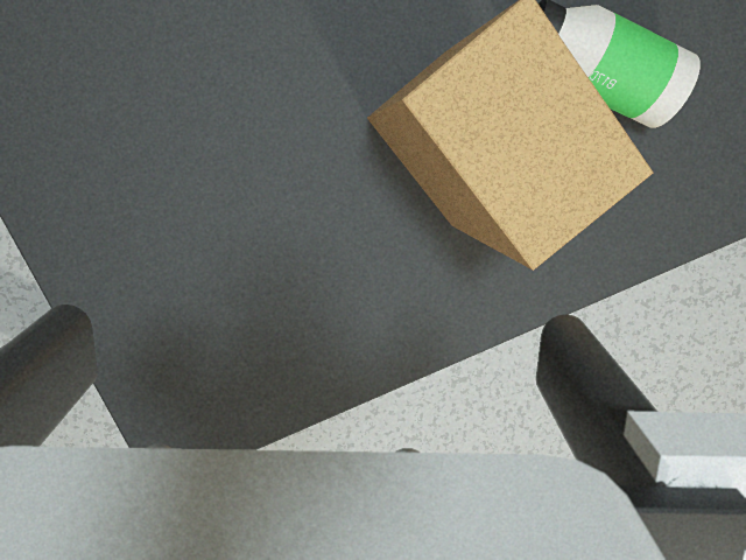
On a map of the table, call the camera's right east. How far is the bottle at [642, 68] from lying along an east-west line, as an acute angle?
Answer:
Approx. 23°.
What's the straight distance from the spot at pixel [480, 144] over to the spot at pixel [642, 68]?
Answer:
Approx. 170 millimetres.
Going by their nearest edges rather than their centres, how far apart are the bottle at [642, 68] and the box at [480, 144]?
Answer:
Approx. 31 millimetres.
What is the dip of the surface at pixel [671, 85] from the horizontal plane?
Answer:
Approx. 10°.
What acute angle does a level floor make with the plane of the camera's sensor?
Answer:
Approx. 13°.
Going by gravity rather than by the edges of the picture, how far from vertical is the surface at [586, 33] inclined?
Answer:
Approx. 60°.
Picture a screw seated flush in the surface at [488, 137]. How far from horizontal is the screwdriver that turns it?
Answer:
Approx. 90°.
